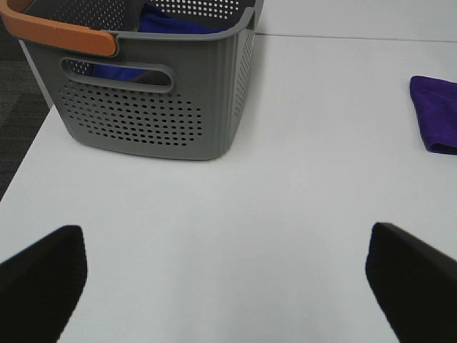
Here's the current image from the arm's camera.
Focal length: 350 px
(1) Left/right offset of the orange handle @ (64, 31) with respect to the end effector in cm? Round it. Answer in JSON. Positive means right.
Solution: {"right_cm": -15}
(2) How far ahead, along the approach direction, is the orange handle @ (64, 31) from the gripper fingers in cm? Round it. Answer in JSON.
Solution: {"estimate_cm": 25}
(3) vertical distance from gripper axis to the orange handle @ (64, 31) (gripper frame) in cm? Round it. Answer in JSON. Positive means down.
Solution: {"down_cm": -6}
